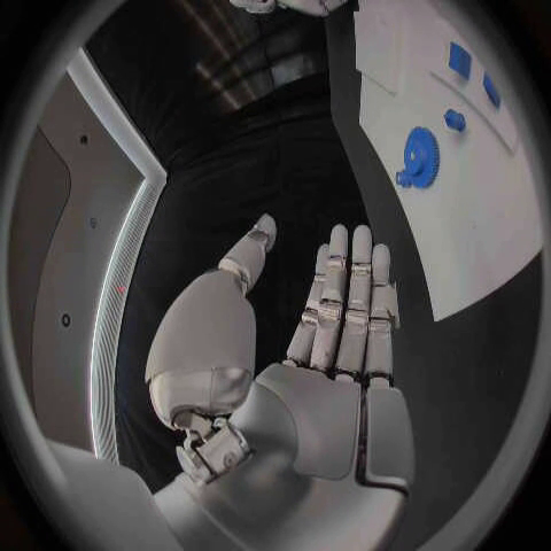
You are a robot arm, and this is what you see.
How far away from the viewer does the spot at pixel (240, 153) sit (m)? 1.166
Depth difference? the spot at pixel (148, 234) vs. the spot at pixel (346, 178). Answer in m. 0.448
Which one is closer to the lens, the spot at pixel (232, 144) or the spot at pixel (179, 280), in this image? spot at pixel (179, 280)
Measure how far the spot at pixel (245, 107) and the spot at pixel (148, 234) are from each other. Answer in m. 1.371
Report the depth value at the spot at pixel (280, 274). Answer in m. 0.784
